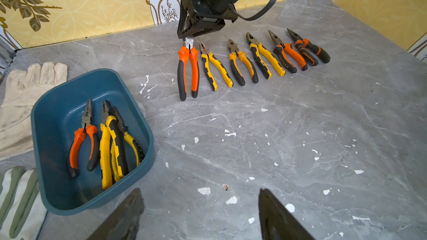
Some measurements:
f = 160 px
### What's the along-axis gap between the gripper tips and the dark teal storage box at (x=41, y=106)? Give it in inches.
Roughly 8.4 inches

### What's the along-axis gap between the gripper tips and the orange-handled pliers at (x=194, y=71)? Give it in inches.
Roughly 11.0 inches

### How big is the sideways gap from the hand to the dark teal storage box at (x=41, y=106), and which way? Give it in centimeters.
Left by 30.3 centimeters

